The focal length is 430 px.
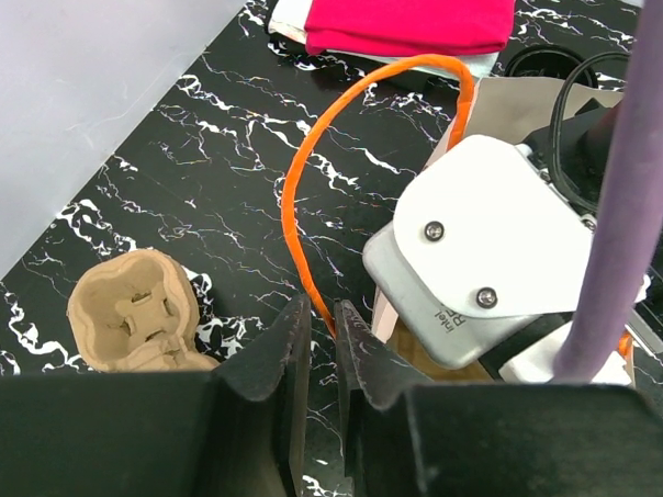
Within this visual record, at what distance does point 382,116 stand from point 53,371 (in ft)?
1.51

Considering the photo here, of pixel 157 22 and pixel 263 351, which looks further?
pixel 157 22

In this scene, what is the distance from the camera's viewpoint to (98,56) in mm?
448

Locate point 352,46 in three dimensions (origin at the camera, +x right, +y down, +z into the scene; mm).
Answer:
(25, -235, 500)

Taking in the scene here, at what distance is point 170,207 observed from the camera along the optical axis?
1.625 feet

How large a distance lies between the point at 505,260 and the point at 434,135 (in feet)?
1.38

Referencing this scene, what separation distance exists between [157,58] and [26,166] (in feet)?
0.63

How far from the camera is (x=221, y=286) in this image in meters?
0.46

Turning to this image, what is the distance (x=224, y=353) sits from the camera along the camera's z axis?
0.43 meters

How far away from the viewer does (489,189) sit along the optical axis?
0.346 feet

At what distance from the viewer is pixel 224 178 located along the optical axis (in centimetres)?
50.1

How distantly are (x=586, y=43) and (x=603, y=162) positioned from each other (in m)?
0.48

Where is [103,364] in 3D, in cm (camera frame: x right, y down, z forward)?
(-20.0, 10.2, 37.0)

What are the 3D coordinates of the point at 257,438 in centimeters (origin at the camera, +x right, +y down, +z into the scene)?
(-1.0, 2.6, 5.8)

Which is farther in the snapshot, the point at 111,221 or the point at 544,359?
the point at 111,221

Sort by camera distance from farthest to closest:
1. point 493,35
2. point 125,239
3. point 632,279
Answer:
point 125,239
point 493,35
point 632,279

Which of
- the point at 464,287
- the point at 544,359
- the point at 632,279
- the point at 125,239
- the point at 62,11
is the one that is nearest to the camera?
the point at 632,279

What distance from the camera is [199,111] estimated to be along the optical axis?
1.758 feet

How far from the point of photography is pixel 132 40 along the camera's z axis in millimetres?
472

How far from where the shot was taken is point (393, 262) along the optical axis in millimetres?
115

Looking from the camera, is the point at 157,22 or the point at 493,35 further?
the point at 157,22

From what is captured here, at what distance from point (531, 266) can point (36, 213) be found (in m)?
0.54

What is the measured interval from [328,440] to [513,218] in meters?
0.35
